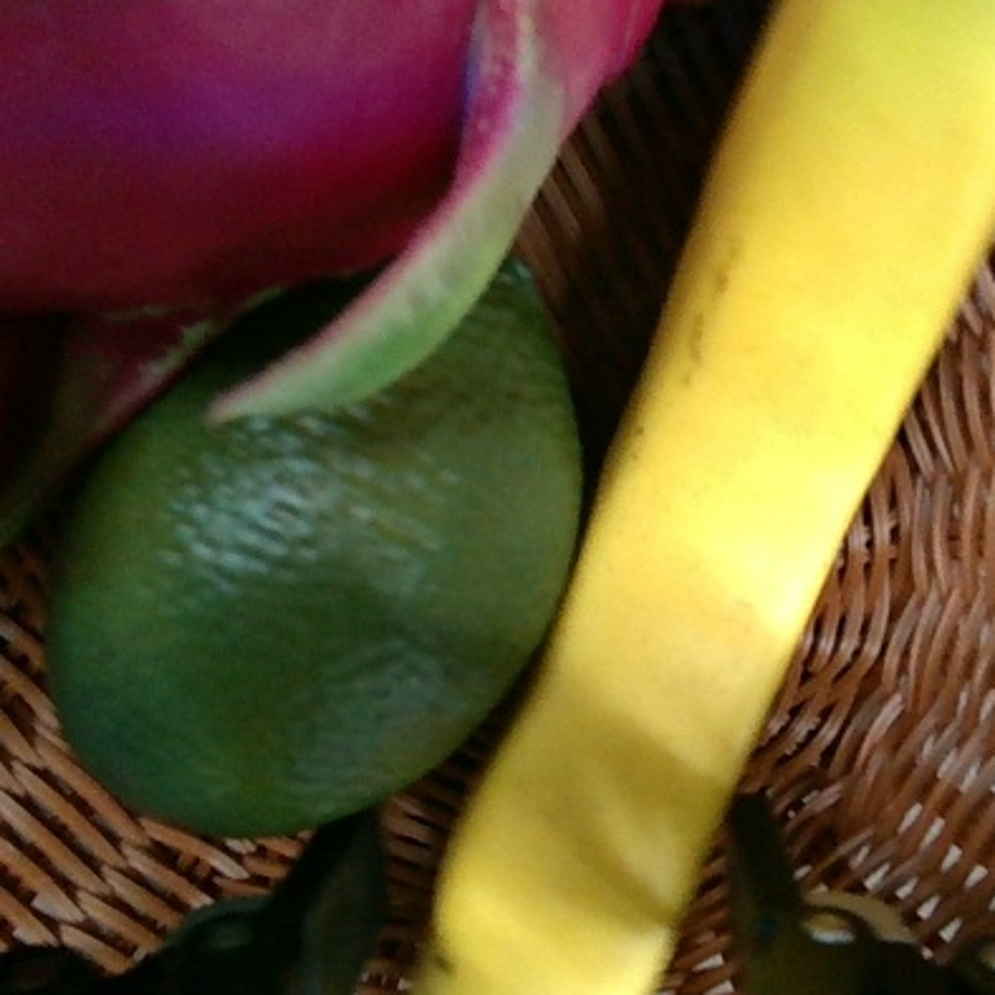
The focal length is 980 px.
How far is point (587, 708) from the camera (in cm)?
13.2
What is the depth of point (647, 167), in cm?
15.5
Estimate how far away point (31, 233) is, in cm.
8.5
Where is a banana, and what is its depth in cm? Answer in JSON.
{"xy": [761, 460], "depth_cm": 12.4}
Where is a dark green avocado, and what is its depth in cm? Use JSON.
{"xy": [306, 609], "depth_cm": 11.1}
